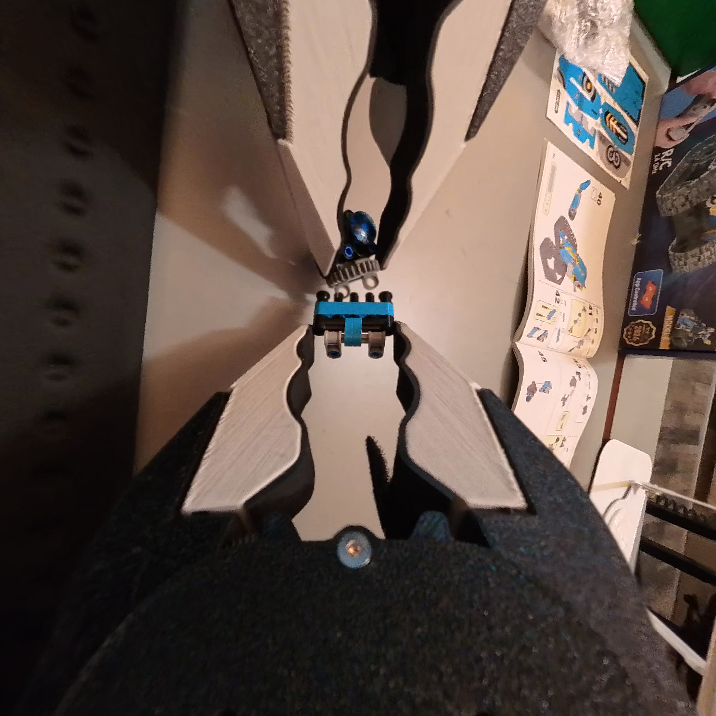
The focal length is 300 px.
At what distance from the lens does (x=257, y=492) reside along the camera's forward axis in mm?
65

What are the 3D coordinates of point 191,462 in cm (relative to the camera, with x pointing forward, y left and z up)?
(7.1, 3.9, -2.5)

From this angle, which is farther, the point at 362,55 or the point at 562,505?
the point at 362,55

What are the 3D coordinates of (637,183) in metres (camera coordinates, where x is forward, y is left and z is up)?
(0.359, -0.333, 0.209)

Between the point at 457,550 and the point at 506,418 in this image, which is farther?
the point at 506,418

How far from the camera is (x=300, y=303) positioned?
7.11 inches

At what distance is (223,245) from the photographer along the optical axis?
6.23 inches

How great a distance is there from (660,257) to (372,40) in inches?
17.07

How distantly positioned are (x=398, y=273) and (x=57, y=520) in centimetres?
21.4

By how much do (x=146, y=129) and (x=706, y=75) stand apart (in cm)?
55.9

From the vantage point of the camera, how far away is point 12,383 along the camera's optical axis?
4.29 inches

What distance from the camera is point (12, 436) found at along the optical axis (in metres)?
0.110

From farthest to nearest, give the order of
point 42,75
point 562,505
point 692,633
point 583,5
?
1. point 692,633
2. point 583,5
3. point 42,75
4. point 562,505

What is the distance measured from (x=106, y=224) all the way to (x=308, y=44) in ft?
0.332

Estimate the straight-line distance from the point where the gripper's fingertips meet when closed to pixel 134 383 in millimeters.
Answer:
107

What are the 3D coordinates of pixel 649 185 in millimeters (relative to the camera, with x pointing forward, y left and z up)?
(365, -355, 210)

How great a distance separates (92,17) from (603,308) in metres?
0.456

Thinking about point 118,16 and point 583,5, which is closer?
point 118,16

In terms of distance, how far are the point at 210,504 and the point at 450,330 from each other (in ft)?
0.697

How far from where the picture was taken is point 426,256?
22.2 centimetres

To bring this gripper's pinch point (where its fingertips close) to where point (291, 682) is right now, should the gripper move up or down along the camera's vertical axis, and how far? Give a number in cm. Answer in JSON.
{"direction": "down", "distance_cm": 5.7}

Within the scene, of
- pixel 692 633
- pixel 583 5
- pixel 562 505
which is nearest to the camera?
pixel 562 505

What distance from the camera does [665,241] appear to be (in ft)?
1.128

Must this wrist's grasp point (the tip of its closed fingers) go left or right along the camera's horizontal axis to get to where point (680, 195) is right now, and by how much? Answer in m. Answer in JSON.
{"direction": "right", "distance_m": 0.363}

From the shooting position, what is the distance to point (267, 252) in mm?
169

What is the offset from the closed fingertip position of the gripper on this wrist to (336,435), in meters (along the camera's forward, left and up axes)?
(0.047, 0.014, -0.066)

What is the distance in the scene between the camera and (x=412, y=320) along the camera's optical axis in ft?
0.725
